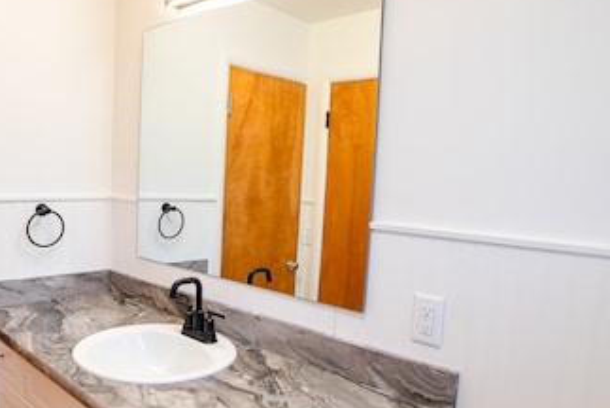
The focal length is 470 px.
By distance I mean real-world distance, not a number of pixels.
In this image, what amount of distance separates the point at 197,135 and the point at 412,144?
2.86 ft

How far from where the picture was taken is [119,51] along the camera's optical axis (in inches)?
77.9

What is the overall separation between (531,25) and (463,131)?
245 mm

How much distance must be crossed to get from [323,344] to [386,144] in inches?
23.2

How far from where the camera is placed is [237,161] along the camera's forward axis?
5.42ft

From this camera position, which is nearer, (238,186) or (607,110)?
(607,110)

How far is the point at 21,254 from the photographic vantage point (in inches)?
67.9

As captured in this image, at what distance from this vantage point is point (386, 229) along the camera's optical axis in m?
1.27

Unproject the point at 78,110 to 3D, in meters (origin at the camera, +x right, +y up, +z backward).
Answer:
(-0.98, 0.40, -1.88)

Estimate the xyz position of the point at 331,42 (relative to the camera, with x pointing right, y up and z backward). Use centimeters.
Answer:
(6, 45, -137)

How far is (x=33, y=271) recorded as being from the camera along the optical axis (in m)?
1.76

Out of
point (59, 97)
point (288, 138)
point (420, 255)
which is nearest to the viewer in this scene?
point (420, 255)

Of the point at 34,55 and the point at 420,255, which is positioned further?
the point at 34,55

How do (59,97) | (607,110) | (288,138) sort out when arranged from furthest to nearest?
(59,97) > (288,138) > (607,110)

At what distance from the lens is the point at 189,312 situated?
1523 millimetres

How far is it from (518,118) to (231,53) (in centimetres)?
96

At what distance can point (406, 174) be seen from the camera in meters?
1.24

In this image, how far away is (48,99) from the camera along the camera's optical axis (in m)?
1.77

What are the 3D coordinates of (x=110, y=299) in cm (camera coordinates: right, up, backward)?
(-87, -42, -194)

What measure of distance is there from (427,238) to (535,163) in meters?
0.28

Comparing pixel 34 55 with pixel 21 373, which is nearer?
pixel 21 373

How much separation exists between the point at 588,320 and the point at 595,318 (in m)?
0.01

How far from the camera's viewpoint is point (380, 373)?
1.26 metres
